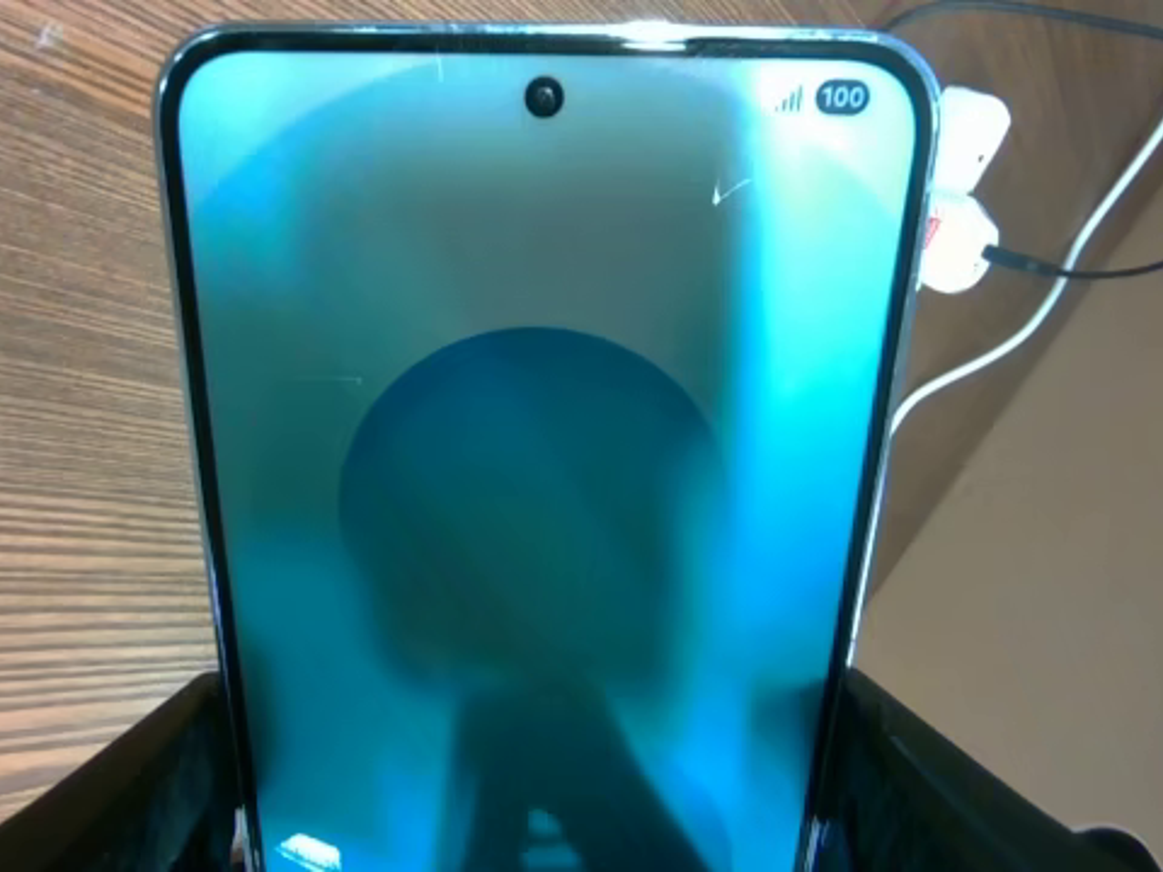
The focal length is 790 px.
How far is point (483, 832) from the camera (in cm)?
9.3
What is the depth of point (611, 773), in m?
0.092
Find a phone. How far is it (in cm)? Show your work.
Pixel: (546, 238)
Endpoints: (195, 446), (883, 446)
Size in the image = 883 - 195 = 688 px
Real size: about 7.0 cm
Depth = focal length * real size / size in the image = 790 * 7.0 / 688 = 8.0 cm
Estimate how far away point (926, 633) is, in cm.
80.4
